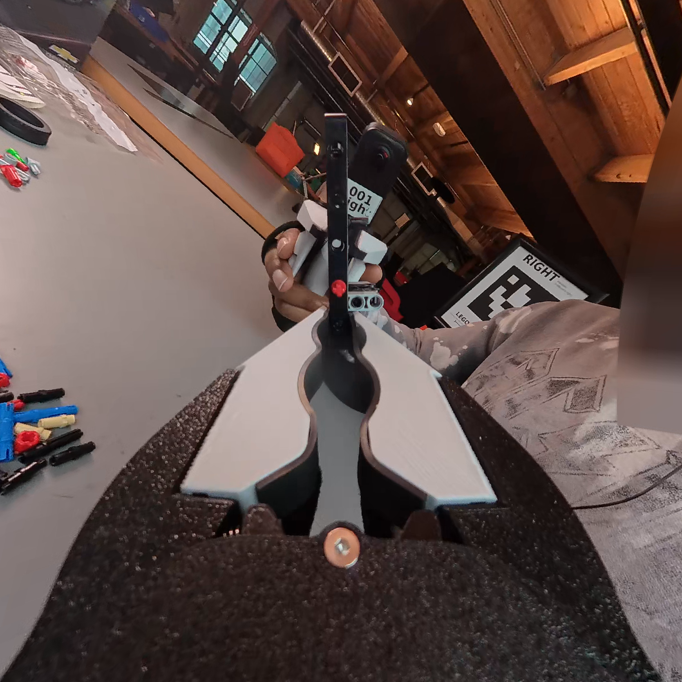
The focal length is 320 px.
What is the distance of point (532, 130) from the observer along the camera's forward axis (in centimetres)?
349.1

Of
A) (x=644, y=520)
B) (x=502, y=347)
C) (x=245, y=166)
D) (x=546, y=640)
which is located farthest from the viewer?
(x=245, y=166)

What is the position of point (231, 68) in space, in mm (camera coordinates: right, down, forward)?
(-1412, -3506, 4086)

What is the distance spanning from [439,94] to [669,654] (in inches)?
168.66

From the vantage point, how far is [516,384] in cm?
32.0

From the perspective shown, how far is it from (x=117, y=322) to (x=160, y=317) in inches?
1.45

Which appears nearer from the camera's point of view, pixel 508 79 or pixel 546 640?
pixel 546 640

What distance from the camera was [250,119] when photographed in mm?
4575

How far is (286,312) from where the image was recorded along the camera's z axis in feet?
0.95

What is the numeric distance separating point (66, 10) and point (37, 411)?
60.9cm

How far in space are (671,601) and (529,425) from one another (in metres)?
0.13

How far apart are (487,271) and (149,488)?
909 millimetres

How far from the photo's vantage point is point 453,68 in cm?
322.9

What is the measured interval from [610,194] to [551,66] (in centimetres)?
159.4

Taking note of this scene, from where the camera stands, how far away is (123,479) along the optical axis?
2.58 inches

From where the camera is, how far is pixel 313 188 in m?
3.85

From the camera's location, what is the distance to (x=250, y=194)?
2.387 ft

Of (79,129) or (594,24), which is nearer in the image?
(79,129)

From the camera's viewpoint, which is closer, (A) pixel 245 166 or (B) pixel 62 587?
(B) pixel 62 587

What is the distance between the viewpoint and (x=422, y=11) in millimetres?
3033

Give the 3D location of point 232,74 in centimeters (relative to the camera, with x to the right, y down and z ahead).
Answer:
(-140.2, -343.4, 408.4)

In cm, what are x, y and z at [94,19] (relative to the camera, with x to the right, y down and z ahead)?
(-35.9, -46.9, 46.2)

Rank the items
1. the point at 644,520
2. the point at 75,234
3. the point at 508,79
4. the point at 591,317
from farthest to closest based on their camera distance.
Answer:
the point at 508,79
the point at 591,317
the point at 75,234
the point at 644,520
